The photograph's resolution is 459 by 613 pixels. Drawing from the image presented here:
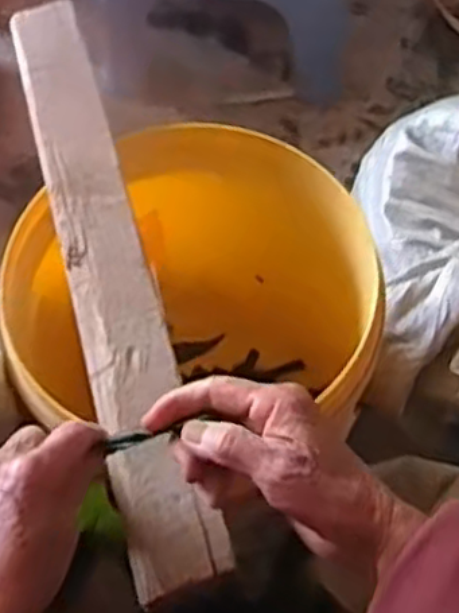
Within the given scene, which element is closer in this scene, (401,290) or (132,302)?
(132,302)

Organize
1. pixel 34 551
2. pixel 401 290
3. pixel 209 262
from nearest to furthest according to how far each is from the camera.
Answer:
1. pixel 34 551
2. pixel 401 290
3. pixel 209 262

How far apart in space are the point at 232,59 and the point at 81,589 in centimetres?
87.0

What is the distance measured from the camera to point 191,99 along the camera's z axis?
51.37 inches

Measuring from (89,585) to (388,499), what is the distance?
455 millimetres

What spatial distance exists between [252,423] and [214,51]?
3.346 ft

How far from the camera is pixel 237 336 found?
1053mm

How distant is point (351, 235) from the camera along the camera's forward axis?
2.337 feet

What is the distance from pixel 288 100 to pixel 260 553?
74.0 centimetres

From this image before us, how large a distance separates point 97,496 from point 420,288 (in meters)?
0.429

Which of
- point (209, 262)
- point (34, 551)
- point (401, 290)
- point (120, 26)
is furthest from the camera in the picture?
point (120, 26)

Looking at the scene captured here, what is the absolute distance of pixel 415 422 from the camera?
1014 mm

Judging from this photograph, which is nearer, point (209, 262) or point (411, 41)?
point (209, 262)

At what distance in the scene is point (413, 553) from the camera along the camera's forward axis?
1.464 ft

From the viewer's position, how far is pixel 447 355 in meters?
0.841

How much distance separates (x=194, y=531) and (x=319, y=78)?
0.864 metres

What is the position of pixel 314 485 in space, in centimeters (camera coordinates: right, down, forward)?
(4.4, 9.1, 45.0)

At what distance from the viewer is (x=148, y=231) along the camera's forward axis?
0.916 metres

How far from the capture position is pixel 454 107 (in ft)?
3.320

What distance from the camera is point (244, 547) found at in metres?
0.811

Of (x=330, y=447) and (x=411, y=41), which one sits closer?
(x=330, y=447)

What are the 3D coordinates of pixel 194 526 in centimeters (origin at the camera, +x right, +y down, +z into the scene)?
(-2.1, 13.5, 54.9)

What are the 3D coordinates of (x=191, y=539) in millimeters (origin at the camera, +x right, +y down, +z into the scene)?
(-23, 143, 547)
